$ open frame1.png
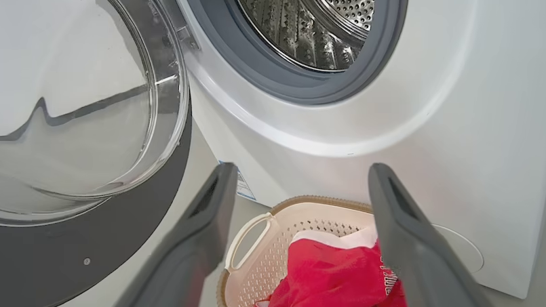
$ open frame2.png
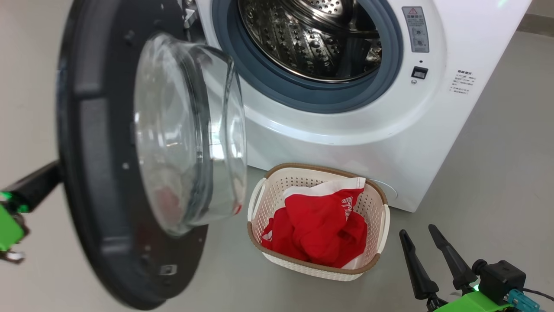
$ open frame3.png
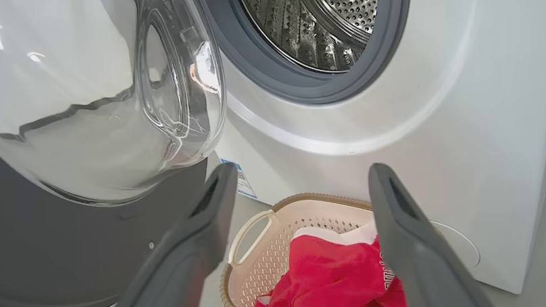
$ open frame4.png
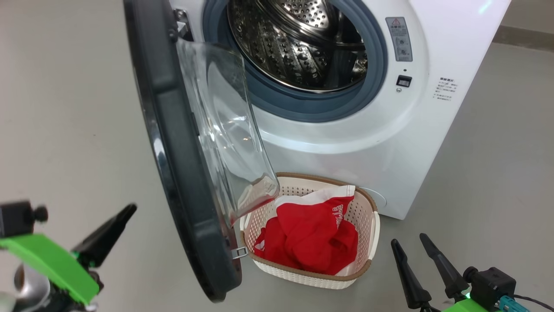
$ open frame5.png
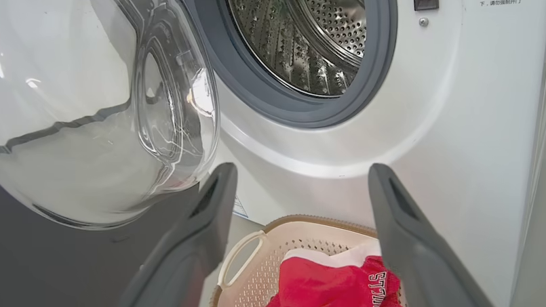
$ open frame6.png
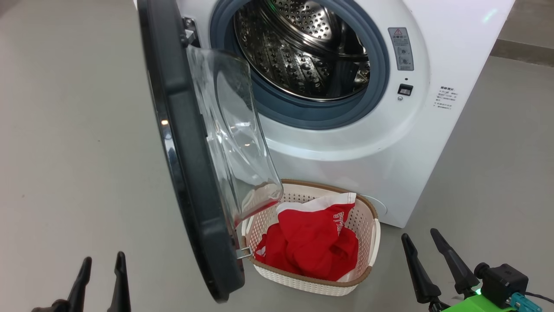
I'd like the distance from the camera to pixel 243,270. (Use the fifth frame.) Its depth is about 53.8 cm.
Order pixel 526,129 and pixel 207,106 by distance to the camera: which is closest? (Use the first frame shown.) That's pixel 526,129.
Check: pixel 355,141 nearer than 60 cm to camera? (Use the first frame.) yep
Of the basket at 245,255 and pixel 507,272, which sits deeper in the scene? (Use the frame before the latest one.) The basket at 245,255 lies farther out.
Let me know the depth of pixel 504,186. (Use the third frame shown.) Its depth is about 34.6 cm.
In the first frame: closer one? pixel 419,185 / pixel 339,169 Pixel 419,185 is the nearer one.
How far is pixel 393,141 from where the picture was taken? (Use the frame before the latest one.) Its depth is about 40.2 cm.
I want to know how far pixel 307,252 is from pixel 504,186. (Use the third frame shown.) I'd say 25.6 cm.
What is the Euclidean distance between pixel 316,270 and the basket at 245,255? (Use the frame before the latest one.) 12.7 cm
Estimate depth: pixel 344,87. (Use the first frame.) Roughly 40.5 cm from the viewpoint.
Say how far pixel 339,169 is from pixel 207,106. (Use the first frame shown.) Best guess: 27.8 cm.
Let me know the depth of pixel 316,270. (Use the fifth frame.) Approximately 48.3 cm.
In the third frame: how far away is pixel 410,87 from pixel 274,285 ~37.8 cm
